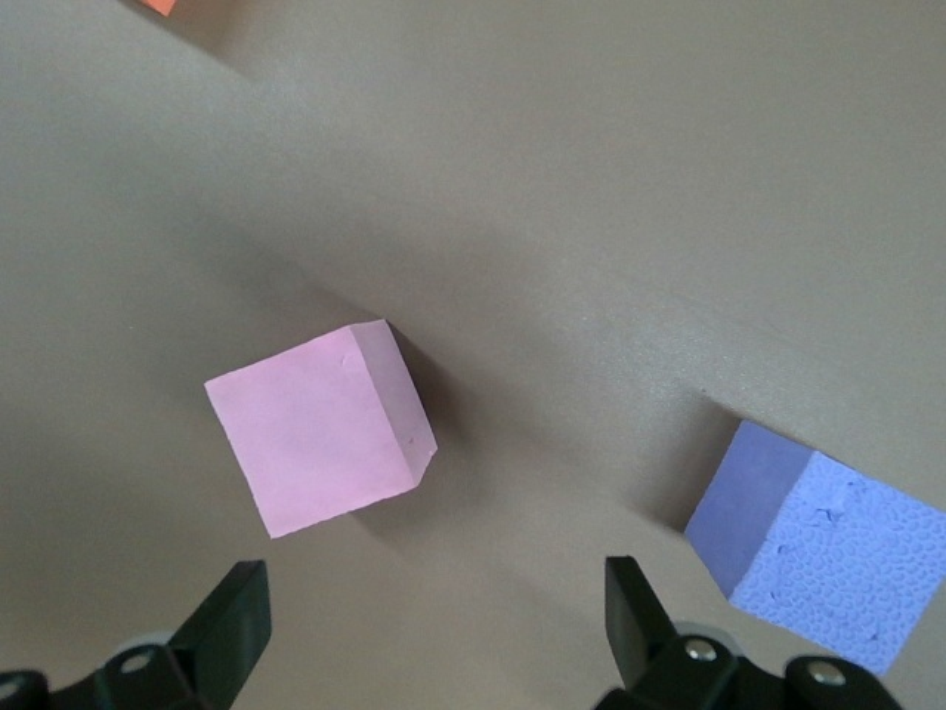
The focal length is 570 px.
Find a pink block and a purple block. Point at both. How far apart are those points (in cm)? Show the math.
Pink block: pixel (322, 420), depth ≈ 20.3 cm
Purple block: pixel (809, 543), depth ≈ 19.3 cm
Gap across the image ≈ 17.3 cm
Depth gap = 20.3 - 19.3 = 1.0 cm
Straight-line distance = √(gap across the image² + depth gap²) = √(17.3² + 1.0²) = 17.3 cm
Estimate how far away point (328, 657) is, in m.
0.276
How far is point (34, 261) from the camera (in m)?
0.269
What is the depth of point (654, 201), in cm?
24.7
